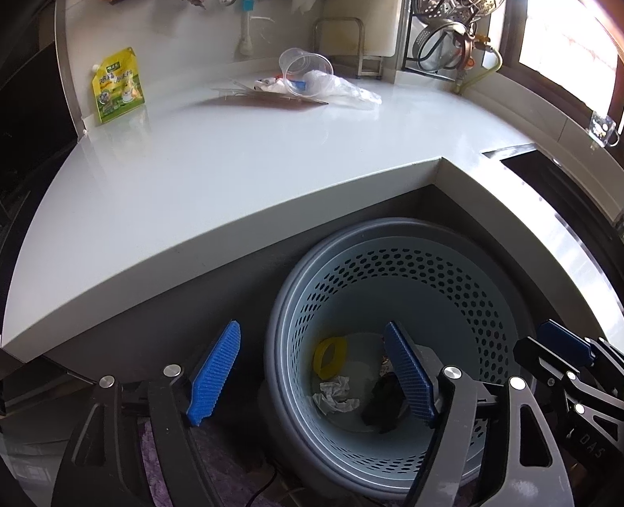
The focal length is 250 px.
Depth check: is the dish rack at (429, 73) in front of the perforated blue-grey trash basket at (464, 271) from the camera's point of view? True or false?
False
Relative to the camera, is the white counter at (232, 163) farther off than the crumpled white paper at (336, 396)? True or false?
False
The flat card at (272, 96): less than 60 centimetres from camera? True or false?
True
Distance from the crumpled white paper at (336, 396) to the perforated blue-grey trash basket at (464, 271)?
Just about 26.4 centimetres.
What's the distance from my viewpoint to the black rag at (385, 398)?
I'd estimate 33.4 centimetres.
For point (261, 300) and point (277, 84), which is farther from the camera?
Point (277, 84) is the farther one.
